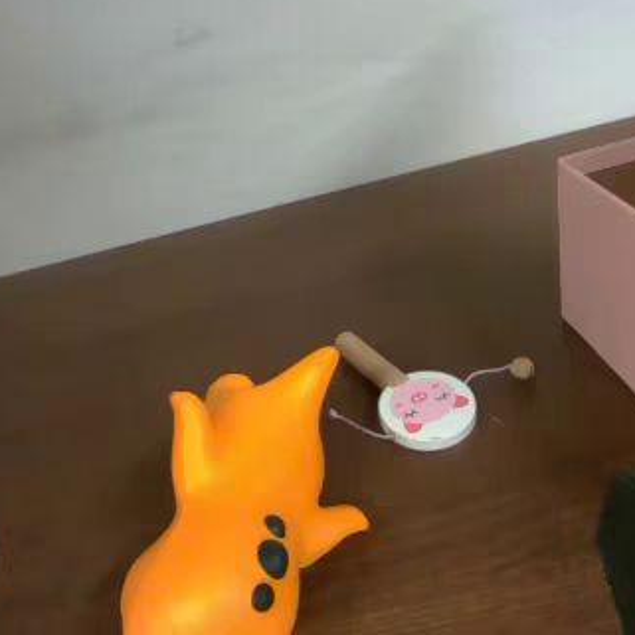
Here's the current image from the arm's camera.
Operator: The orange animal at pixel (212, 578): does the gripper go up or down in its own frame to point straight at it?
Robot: down
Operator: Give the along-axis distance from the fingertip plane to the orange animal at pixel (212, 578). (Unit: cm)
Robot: 7.6 cm
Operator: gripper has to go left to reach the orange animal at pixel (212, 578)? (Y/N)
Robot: Y
